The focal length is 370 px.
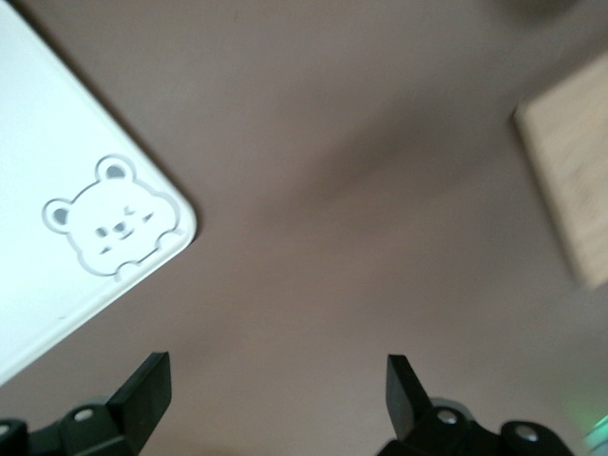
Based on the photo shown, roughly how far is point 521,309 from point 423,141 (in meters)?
0.246

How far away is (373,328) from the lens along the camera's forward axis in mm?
433

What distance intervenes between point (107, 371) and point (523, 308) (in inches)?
19.60

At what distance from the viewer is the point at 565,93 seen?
34.9 cm

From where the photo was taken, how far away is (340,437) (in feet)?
1.588

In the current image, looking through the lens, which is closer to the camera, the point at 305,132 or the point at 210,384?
the point at 305,132

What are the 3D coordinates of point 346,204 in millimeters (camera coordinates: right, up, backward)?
(41, 26, -380)

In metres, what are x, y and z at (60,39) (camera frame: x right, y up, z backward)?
(-0.211, 0.163, -0.312)

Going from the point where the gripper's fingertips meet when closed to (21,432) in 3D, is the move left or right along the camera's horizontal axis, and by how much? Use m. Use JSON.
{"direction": "left", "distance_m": 0.069}

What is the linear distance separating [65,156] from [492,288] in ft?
1.542

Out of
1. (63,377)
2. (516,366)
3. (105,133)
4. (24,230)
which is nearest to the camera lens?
(105,133)

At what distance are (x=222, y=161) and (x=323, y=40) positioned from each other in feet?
0.472

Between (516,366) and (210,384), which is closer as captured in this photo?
(210,384)

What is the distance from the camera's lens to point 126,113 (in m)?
0.335

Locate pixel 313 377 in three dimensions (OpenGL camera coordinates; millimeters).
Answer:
(9, -181, -449)

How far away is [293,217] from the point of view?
14.96 inches

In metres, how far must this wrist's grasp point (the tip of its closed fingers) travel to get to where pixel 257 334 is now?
0.269

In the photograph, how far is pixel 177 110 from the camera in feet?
1.107

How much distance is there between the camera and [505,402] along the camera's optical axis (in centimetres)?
48.9

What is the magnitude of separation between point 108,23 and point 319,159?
0.712 ft

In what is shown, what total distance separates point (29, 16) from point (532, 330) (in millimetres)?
613

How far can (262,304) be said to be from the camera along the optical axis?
41.0 centimetres

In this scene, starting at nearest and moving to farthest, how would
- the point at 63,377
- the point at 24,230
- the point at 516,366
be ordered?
1. the point at 24,230
2. the point at 63,377
3. the point at 516,366

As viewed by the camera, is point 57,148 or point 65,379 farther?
point 65,379

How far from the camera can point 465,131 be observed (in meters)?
0.366

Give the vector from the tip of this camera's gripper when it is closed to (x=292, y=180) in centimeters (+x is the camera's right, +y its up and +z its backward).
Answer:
(-0.3, 10.9, -20.4)

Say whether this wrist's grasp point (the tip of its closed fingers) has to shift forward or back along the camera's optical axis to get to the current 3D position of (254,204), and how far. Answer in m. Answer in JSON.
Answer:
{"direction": "forward", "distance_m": 0.209}
